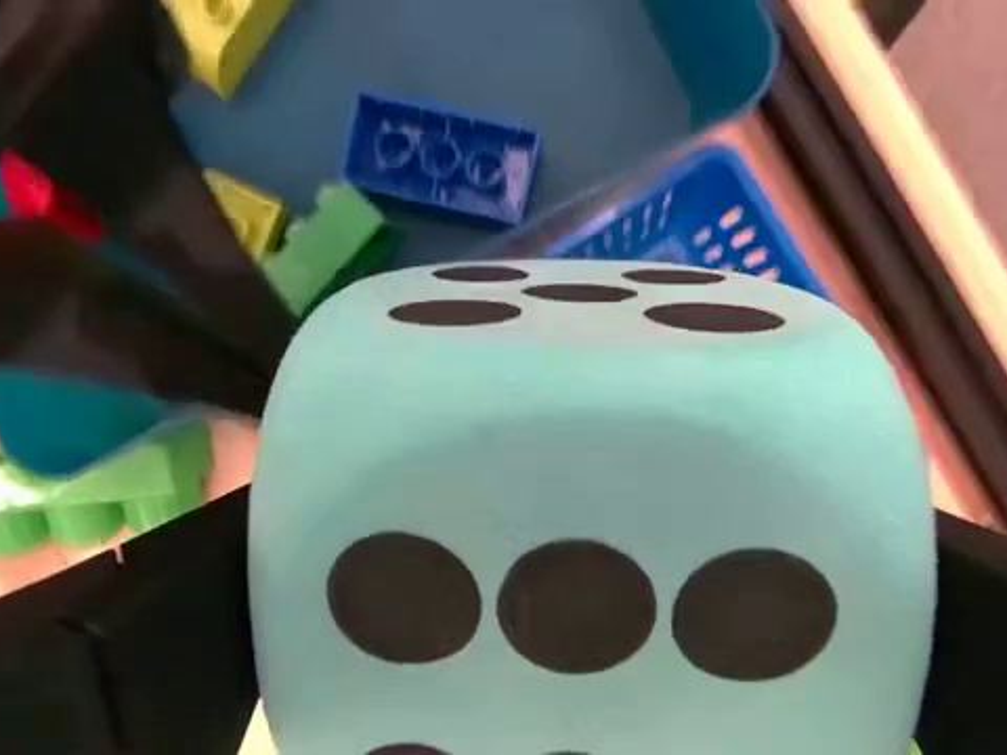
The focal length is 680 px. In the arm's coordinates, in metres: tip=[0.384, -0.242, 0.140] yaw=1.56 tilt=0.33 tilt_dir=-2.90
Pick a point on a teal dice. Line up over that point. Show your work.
Teal dice: pixel (590, 548)
Where the gripper would land: (570, 495)
Error right in the image: about 0.002 m
Error up in the image: about 0.002 m
Image right, in the arm's axes = (cos(yaw), sin(yaw)) = (cos(1.56), sin(1.56)) = (0.011, 1.000)
Image up, in the arm's axes = (-sin(yaw), cos(yaw)) = (-1.000, 0.011)
Move = error right * image right + error up * image up = 0.002 * (0.011, 1.000) + 0.002 * (-1.000, 0.011) = (-0.002, 0.002) m
Target = tip + move = (0.384, -0.242) + (-0.002, 0.002) = (0.382, -0.240) m
Length of the move = sqrt((-0.002)^2 + 0.002^2) = 0.003 m
Lined up before the move (within 0.02 m)? 0.003 < 0.02, so yes
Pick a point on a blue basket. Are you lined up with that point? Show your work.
Blue basket: pixel (701, 223)
Where the gripper would land: (570, 495)
Error right in the image: about 0.044 m
Error up in the image: about 0.065 m
Image right, in the arm's axes = (cos(yaw), sin(yaw)) = (cos(1.56), sin(1.56)) = (0.011, 1.000)
Image up, in the arm's axes = (-sin(yaw), cos(yaw)) = (-1.000, 0.011)
Move = error right * image right + error up * image up = 0.044 * (0.011, 1.000) + 0.065 * (-1.000, 0.011) = (-0.065, 0.045) m
Target = tip + move = (0.384, -0.242) + (-0.065, 0.045) = (0.319, -0.197) m
Length of the move = sqrt((-0.065)^2 + 0.045^2) = 0.079 m
Lined up (within 0.02 m)? 0.079 >= 0.02, so no
